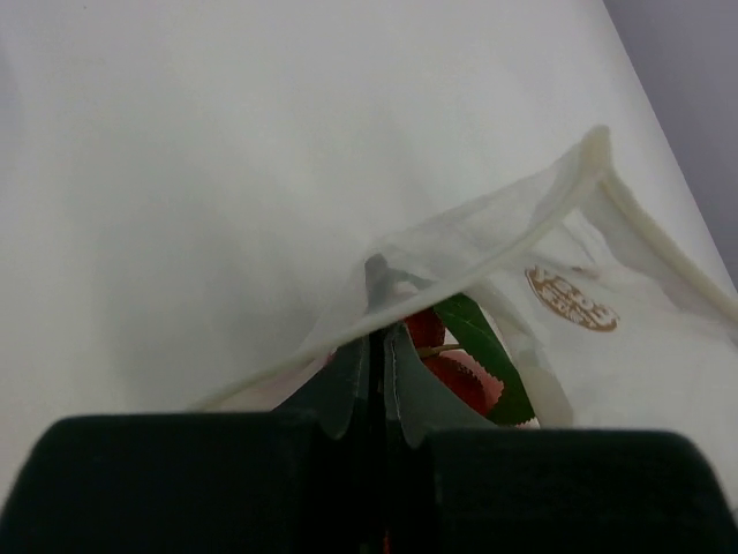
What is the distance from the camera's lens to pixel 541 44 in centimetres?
42.9

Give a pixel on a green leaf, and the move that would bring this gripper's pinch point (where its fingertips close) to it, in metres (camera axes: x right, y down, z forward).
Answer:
(484, 347), offset (0.044, 0.009, 0.033)

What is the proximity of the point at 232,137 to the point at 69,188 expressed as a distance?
0.300ft

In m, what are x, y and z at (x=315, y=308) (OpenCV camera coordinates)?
(-0.035, 0.018, 0.268)

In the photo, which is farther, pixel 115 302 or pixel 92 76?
pixel 92 76

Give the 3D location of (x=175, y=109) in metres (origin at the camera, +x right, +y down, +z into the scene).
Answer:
(-0.117, -0.099, 0.262)

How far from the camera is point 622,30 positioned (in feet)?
1.689

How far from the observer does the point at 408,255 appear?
29.4 cm

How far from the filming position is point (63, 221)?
8.79 inches

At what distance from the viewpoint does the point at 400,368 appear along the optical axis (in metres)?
0.103

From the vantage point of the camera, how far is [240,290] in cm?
25.2

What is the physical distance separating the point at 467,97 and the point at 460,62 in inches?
1.30

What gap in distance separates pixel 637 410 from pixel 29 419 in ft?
1.265

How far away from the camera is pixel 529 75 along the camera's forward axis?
40.9cm

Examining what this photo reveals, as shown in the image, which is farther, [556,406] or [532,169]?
[532,169]

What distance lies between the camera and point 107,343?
0.218m

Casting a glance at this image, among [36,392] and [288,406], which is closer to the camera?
[288,406]

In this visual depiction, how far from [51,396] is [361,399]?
0.190 m
